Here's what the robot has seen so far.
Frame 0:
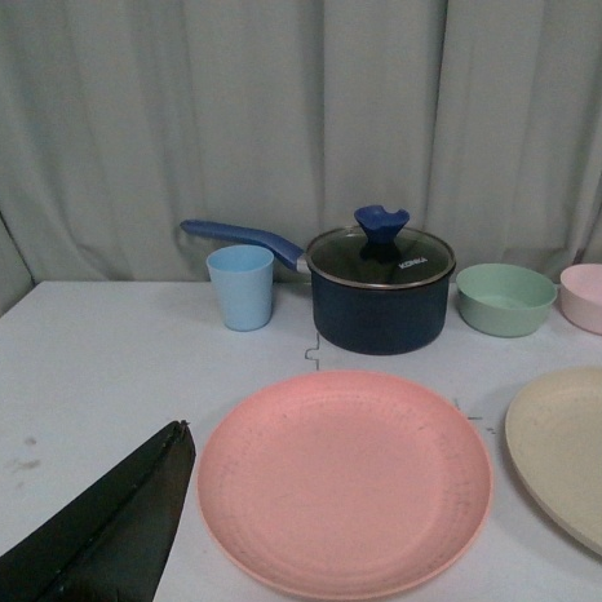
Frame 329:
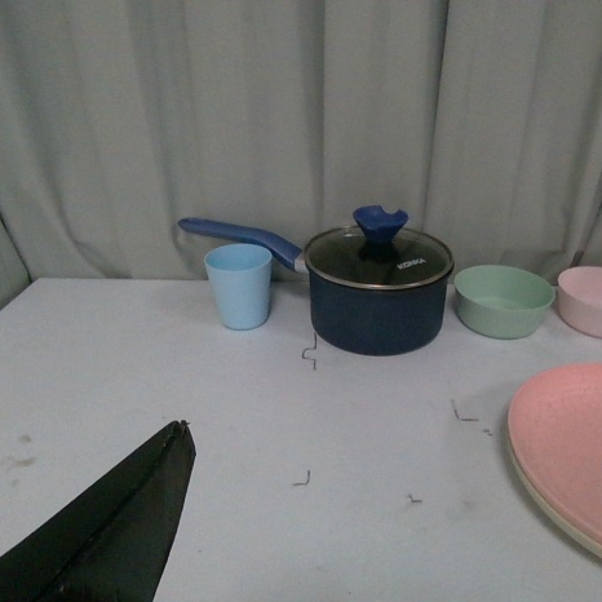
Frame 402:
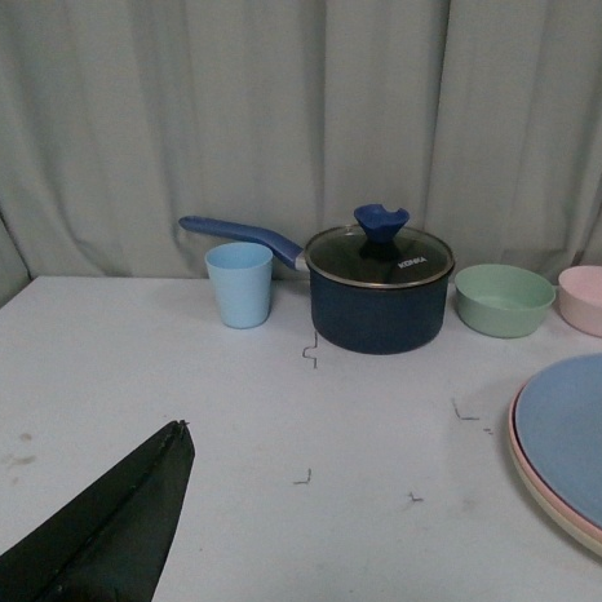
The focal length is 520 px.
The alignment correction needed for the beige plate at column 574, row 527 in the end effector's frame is 0.148 m to the right and 0.229 m down.
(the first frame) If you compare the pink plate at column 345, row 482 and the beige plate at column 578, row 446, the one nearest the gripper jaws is the pink plate.
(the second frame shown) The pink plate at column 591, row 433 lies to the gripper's right.
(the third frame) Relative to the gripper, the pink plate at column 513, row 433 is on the right.
